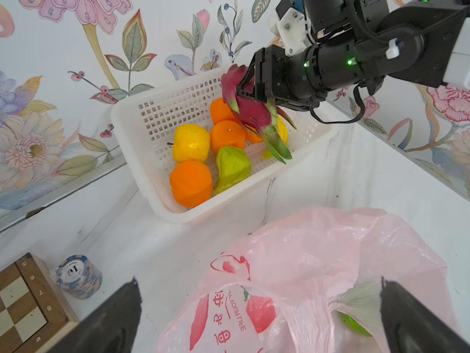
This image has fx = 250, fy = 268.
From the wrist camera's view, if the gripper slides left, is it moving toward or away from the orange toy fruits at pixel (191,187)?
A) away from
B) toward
B
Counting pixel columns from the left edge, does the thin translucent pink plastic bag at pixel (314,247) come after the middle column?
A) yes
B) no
A
